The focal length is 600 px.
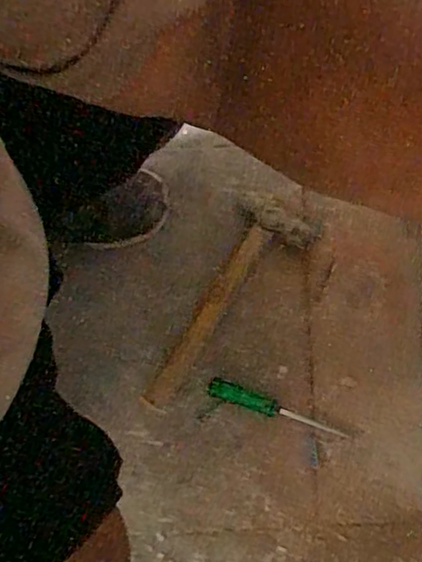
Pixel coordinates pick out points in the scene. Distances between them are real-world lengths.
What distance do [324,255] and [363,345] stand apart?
0.129m

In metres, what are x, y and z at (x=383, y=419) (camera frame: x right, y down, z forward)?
(0.219, 0.176, 0.746)

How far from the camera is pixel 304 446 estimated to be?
741 mm

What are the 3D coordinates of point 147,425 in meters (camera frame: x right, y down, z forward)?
(-0.079, 0.180, 0.754)

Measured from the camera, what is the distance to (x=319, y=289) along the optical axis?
0.791m

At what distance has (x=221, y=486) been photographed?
74.4cm

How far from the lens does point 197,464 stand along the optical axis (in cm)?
75.1

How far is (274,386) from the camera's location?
0.759 meters

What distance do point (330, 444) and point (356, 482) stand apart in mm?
57

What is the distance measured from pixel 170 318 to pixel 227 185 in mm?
196

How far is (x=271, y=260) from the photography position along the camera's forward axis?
803mm

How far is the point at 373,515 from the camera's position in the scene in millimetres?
725

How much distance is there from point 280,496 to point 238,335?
20.8cm

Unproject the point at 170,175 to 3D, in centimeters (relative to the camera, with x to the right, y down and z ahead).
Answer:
(-5.4, -14.3, 82.1)

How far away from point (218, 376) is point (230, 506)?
15.9 centimetres

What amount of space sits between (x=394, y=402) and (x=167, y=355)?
29.6 centimetres

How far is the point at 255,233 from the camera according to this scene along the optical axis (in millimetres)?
806

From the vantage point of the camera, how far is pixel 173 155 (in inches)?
32.48
